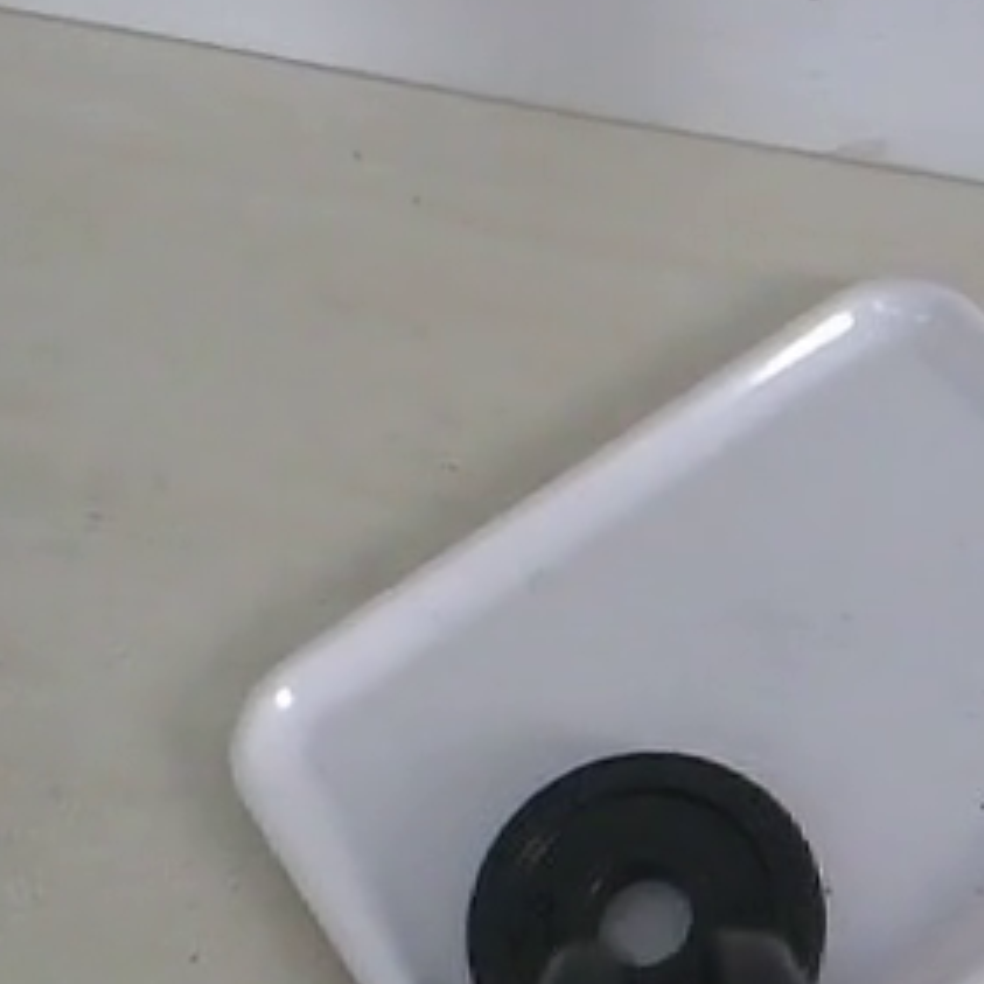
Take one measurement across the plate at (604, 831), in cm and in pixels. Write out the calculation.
Real size: about 9.3 cm
Edge pixels: (468, 916), (812, 850)
Size in pixels = sqrt((812 - 468)^2 + (916 - 850)^2) = 350 px
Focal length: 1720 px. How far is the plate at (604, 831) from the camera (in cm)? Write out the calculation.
Depth = focal length * real size / size in pixels = 1720 * 9.3 / 350 = 45.7 cm
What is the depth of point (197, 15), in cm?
67.7
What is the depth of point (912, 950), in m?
0.448
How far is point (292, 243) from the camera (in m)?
0.623
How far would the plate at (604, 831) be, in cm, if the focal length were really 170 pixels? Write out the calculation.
Depth = focal length * real size / size in pixels = 170 * 9.3 / 350 = 4.5 cm
